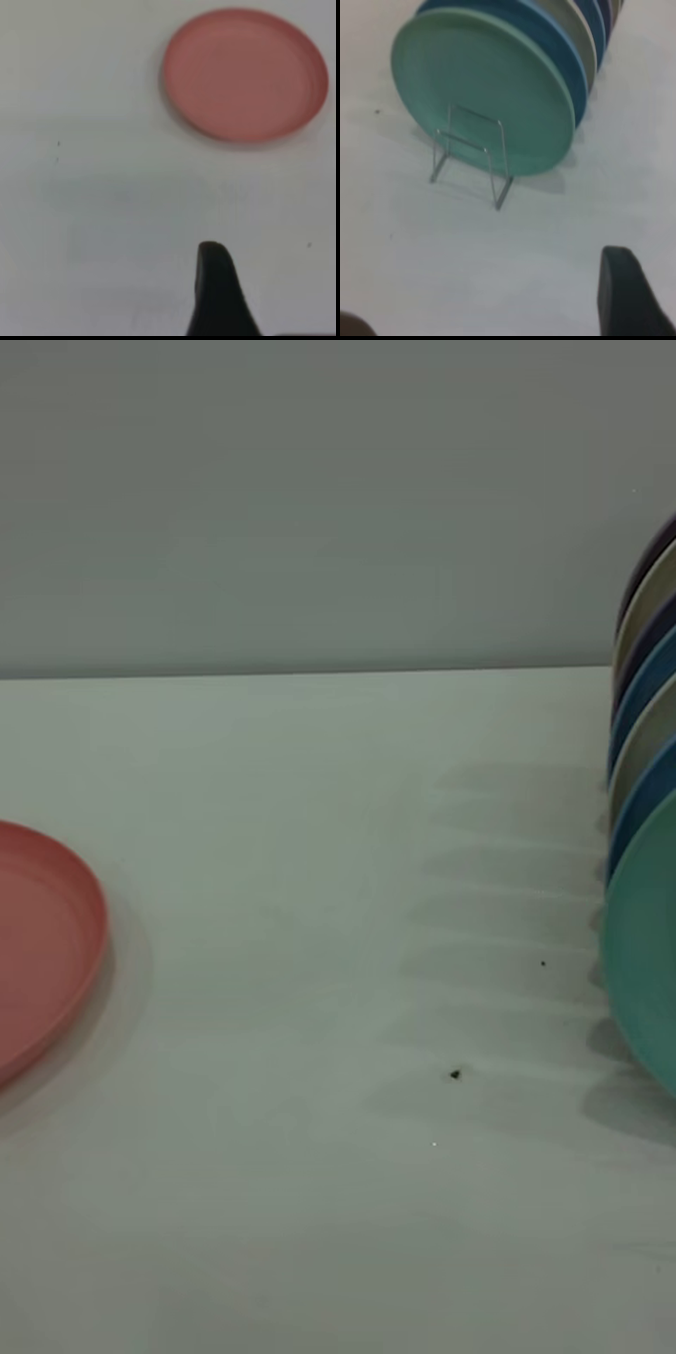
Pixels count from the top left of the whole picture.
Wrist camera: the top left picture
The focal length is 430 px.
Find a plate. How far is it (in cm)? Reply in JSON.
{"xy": [246, 74], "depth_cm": 54.8}
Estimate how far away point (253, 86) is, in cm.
54.1
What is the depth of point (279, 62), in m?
0.557
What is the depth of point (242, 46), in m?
0.567
